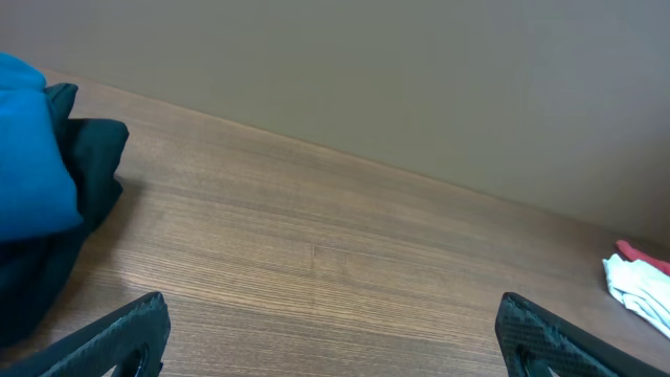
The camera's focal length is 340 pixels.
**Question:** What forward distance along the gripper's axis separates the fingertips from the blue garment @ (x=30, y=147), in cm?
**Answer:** 13.0 centimetres.

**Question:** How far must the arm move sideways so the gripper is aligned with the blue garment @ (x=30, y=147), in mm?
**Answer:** Just about 191 millimetres left.

